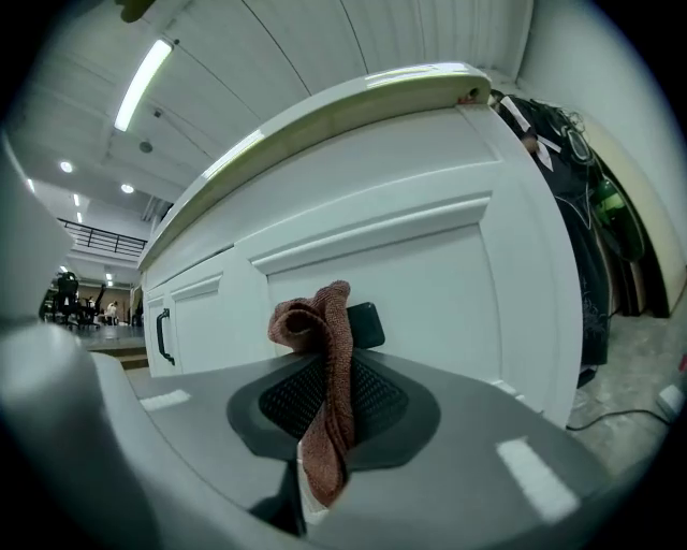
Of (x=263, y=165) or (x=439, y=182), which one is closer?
(x=439, y=182)

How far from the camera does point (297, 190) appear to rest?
0.162 metres

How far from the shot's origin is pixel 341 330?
0.098 m

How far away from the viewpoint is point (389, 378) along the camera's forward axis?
6.2cm

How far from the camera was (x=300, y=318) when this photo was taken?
0.095 m

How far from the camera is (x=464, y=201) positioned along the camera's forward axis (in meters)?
0.101

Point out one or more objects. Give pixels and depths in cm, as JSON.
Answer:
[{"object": "black drawer knob", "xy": [367, 323], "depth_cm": 10.4}]

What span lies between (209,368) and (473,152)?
43.3cm

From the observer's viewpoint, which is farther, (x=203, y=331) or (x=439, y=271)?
(x=203, y=331)

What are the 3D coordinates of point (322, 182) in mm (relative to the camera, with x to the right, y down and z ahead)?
(-21, -88, 153)

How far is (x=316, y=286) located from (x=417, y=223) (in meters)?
0.097

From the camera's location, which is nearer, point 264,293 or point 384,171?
point 384,171

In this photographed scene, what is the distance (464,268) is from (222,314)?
26.7 cm

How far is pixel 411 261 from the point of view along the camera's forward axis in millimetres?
117

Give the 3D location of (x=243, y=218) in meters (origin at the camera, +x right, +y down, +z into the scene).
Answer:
(-0.131, -0.065, 0.186)

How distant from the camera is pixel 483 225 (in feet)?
0.322

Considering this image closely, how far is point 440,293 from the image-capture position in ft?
0.354

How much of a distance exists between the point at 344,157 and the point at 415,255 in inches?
4.84
